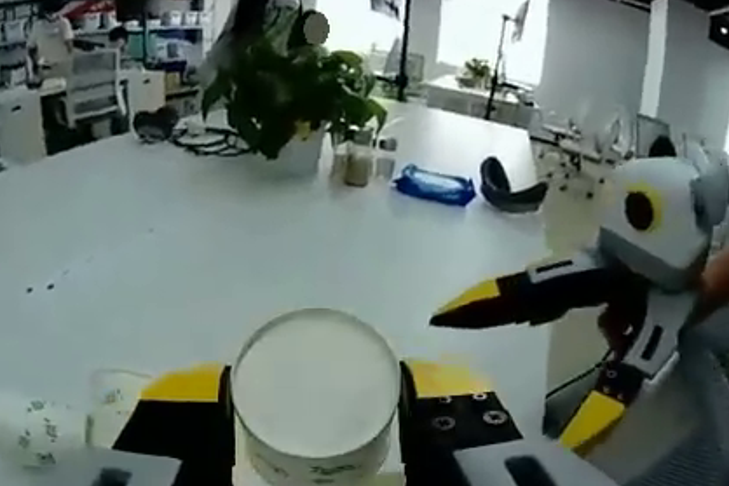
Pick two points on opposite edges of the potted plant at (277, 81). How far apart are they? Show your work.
True size ≈ 30.3 cm
Opposite edges: (236, 50), (346, 133)
Size in pixels = √((346 − 236)² + (133 − 50)²) = 138 px
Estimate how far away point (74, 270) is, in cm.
44.8
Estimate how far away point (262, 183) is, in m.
0.79
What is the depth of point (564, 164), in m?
3.80
